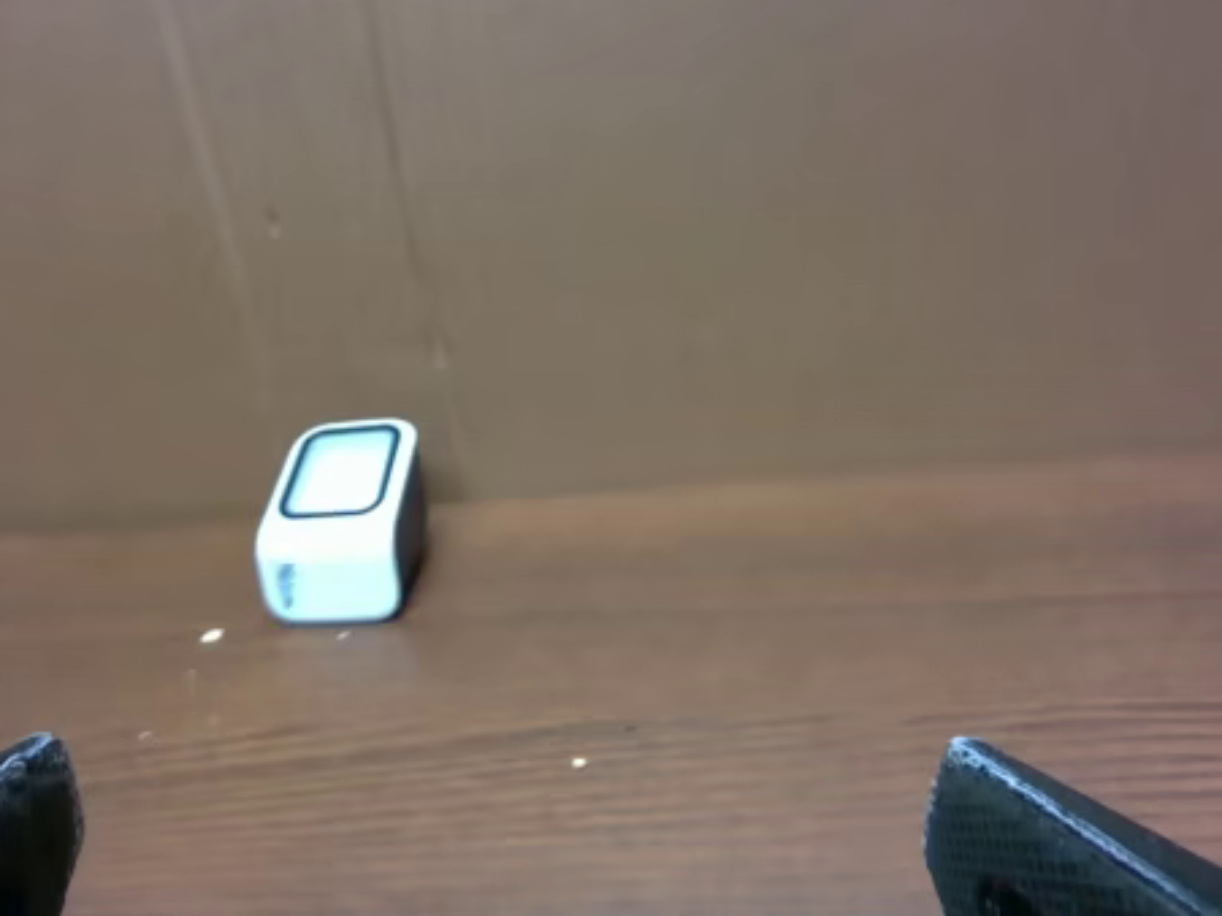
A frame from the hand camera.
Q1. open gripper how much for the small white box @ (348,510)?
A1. A grasp on the small white box @ (348,510) requires a jaw opening of about 102 mm.

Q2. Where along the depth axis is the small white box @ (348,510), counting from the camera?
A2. In camera coordinates, the small white box @ (348,510) has a depth of 543 mm.

